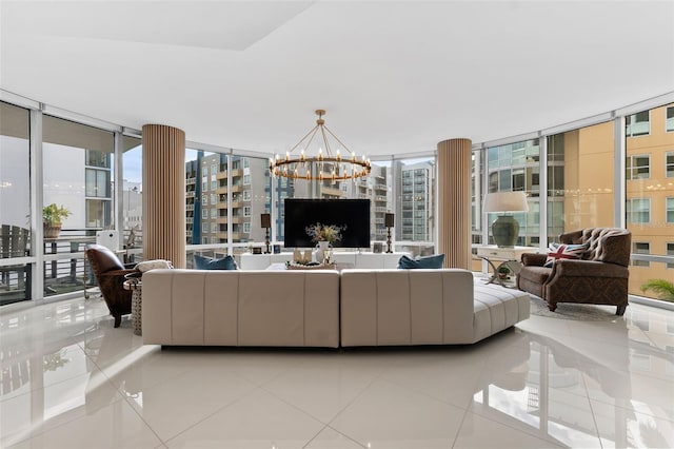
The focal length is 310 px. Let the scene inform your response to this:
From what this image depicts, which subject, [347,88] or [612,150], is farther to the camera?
[612,150]

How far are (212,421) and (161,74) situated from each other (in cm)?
320

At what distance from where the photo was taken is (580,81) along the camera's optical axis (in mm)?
3408

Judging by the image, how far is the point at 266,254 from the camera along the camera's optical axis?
613 cm

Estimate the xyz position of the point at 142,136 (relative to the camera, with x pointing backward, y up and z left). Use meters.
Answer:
(-4.91, 1.37, 3.04)

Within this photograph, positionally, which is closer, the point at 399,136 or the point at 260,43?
the point at 260,43

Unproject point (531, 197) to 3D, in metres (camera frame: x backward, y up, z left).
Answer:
(-5.67, 0.48, -3.51)

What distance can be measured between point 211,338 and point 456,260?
4.68 m

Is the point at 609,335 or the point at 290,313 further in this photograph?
the point at 609,335

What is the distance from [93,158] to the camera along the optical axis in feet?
15.9

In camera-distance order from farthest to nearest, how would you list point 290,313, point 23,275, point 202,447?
1. point 23,275
2. point 290,313
3. point 202,447

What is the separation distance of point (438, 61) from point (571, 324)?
299cm

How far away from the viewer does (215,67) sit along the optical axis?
3.09 metres

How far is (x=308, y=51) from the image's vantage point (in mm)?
2789

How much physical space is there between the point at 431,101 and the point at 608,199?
3172 millimetres

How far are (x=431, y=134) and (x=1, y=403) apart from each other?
5.68 m

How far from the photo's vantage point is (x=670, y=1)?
2211mm

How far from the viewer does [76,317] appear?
142 inches

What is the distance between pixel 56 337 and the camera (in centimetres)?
295

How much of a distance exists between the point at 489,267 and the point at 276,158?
467 centimetres

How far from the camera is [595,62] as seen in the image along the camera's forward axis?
3006mm

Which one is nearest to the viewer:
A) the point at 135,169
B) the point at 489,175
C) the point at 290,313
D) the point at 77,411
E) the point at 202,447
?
the point at 202,447

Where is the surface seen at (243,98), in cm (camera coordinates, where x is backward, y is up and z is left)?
(-384, 154, 114)
